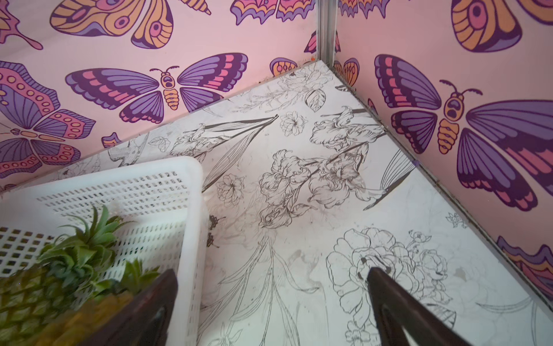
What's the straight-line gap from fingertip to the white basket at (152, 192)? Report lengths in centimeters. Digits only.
28.3
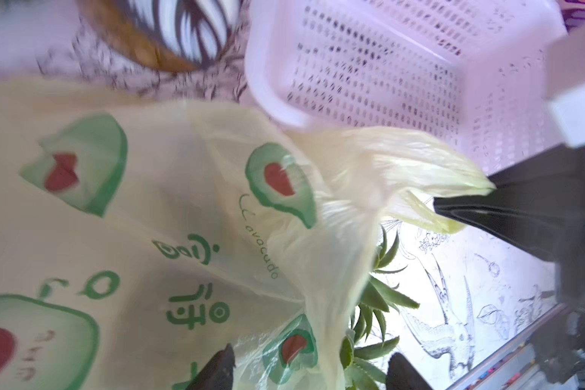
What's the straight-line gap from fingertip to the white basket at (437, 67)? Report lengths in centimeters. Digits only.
42.7
